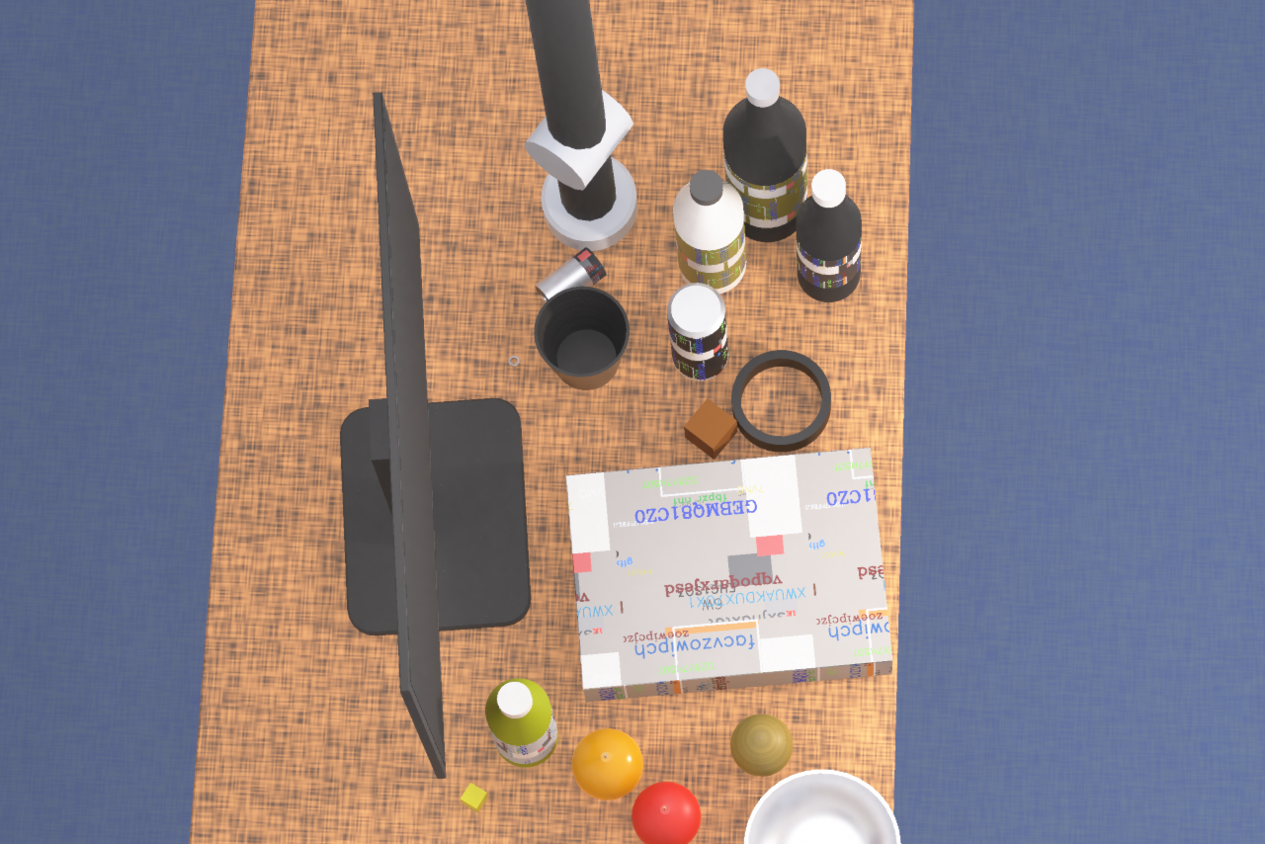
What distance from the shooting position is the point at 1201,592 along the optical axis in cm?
440.8

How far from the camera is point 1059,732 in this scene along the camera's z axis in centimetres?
436.9

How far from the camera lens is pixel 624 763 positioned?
3.61m

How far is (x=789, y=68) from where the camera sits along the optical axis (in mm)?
3867

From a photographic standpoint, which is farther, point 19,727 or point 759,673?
point 19,727

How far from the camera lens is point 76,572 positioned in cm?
447.6

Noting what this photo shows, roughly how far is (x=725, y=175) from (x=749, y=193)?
0.142 feet

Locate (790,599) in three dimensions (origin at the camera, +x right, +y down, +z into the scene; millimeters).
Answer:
(143, 161, 3657)

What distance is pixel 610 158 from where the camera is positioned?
3.70 meters

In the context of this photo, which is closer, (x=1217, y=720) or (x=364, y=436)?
(x=364, y=436)

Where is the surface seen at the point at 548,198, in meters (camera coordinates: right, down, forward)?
(-0.080, -0.211, 3.801)

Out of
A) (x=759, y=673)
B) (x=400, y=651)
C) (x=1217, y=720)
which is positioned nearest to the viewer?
(x=400, y=651)

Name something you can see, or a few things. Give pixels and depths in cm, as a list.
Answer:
- bottle (766, 158): 362.4 cm

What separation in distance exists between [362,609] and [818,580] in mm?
423

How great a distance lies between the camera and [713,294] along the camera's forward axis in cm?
365.9

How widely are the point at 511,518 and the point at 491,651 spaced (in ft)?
0.41

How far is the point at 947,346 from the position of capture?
4.51m

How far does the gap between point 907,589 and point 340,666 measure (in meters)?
0.92
